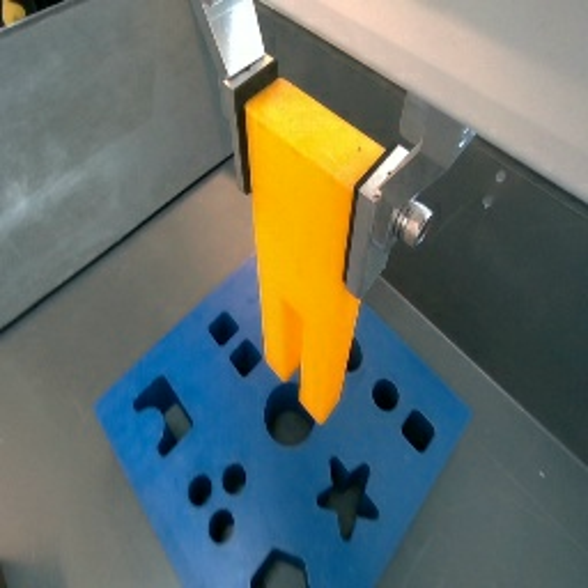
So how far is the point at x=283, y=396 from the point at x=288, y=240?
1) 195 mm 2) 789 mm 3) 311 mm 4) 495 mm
1)
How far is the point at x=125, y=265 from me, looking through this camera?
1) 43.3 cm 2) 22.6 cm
1)
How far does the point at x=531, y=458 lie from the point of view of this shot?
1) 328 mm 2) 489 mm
1)
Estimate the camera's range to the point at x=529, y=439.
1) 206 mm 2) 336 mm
2)
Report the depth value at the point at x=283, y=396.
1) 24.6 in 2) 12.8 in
2)
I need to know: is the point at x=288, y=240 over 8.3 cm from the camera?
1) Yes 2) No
1)
